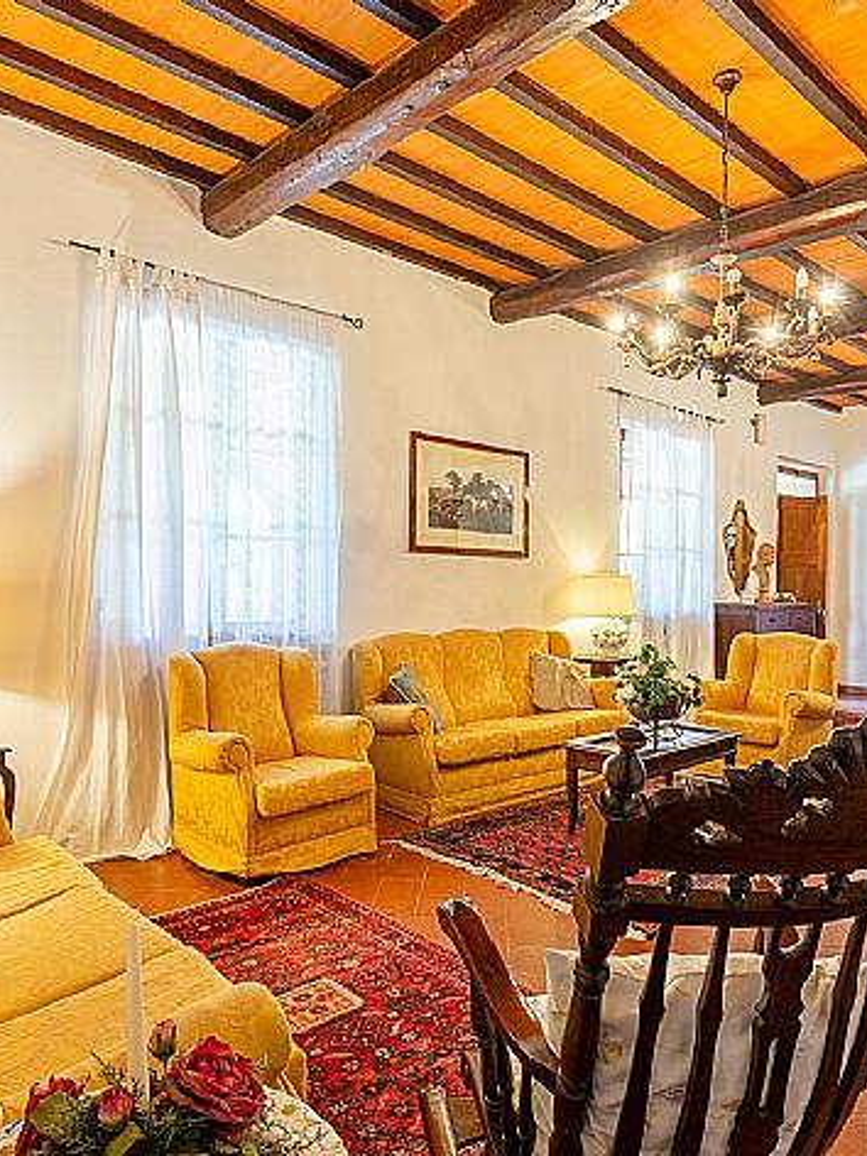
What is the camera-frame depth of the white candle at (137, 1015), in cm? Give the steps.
Opposite edges: (137, 917), (135, 1091)
Actual span parallel to the image plane ≈ 17.5 cm
Span in pixels = √((137 − 135)² + (1091 − 917)²) = 174 px
Focal length ≈ 890 px
Distance from the camera = focal length × actual span / span in pixels = 890 × 17.5 / 174 = 89.5 cm
